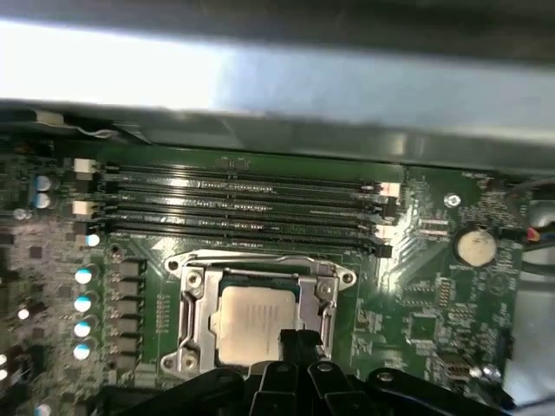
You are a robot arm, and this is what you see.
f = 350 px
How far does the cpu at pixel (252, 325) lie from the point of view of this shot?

183 mm from the camera.

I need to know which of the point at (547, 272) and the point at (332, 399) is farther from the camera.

The point at (547, 272) lies farther out.

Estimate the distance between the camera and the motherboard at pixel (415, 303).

The camera is 191 mm from the motherboard at pixel (415, 303).

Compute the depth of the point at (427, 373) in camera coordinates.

The camera is 196 mm from the point at (427, 373).

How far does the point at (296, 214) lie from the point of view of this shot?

It's roughly 184 mm from the lens.

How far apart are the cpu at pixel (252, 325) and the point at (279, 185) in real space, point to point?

roughly 76 mm

